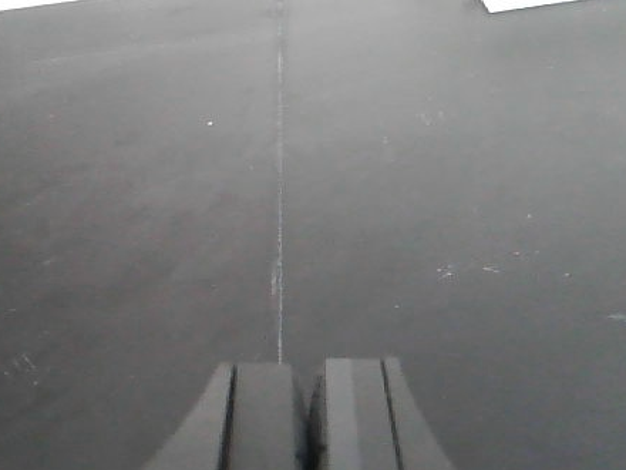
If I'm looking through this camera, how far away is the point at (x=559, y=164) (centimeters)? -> 40.2cm
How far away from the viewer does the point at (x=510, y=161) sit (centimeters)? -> 41.1cm
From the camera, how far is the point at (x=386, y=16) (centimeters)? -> 62.5cm
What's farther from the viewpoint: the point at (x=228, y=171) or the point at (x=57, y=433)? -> The point at (x=228, y=171)
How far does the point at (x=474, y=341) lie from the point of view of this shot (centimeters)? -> 30.2cm
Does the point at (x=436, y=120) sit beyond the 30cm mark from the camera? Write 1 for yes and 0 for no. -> 1
